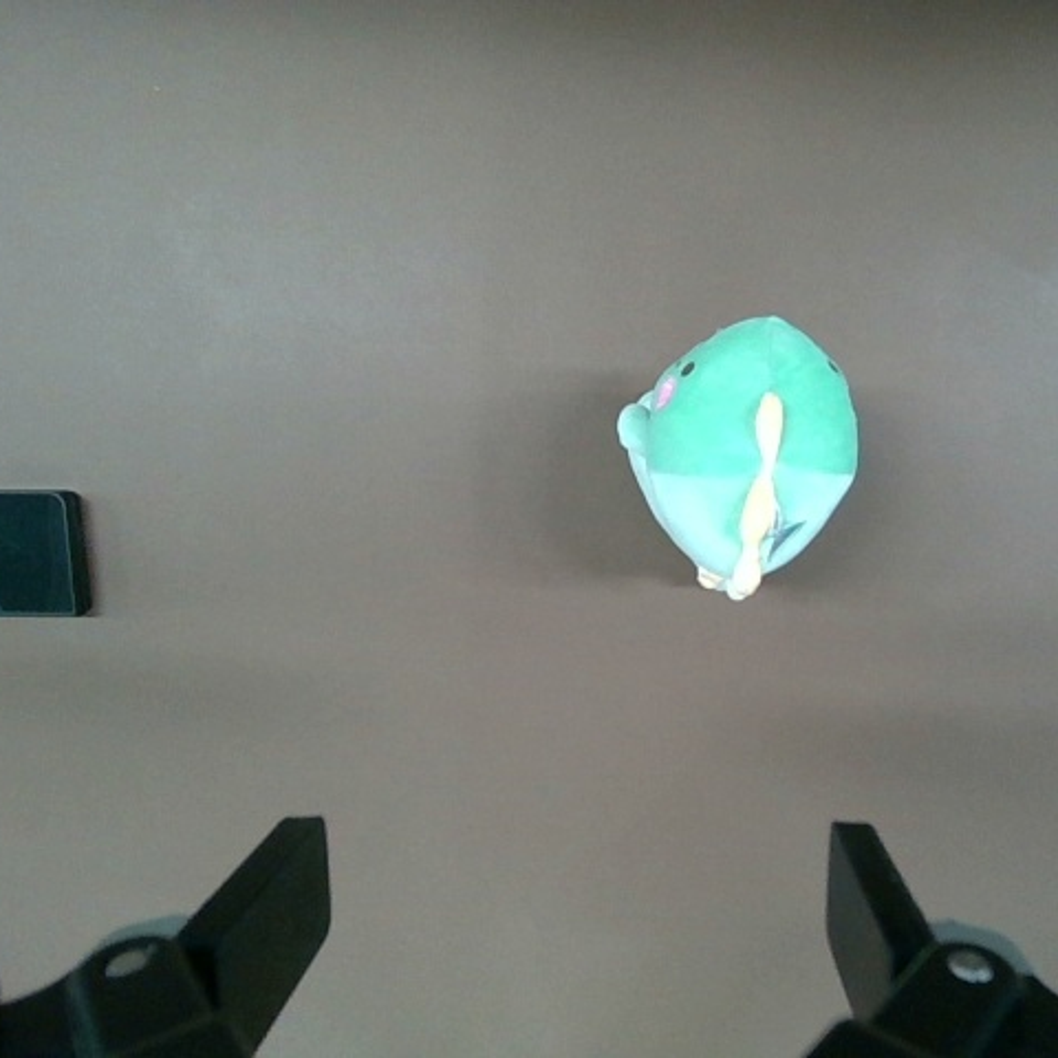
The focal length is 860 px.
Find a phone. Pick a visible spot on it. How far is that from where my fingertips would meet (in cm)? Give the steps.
Where the fingertips would meet: pixel (586, 842), depth: about 16.4 cm
Phone: pixel (23, 552), depth: about 56.2 cm
Ahead = object depth - fingertip depth = 56.2 - 16.4 = 39.8 cm
Right of the fingertips: about -40.1 cm
Down from the fingertips: about -4.7 cm
Total distance = sqrt(ahead^2 + right^2 + down^2) = sqrt(39.8^2 + (-40.1)^2 + (-4.7)^2) = 56.7 cm
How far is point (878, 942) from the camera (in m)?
0.117
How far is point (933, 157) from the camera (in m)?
0.537
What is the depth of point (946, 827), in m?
0.597
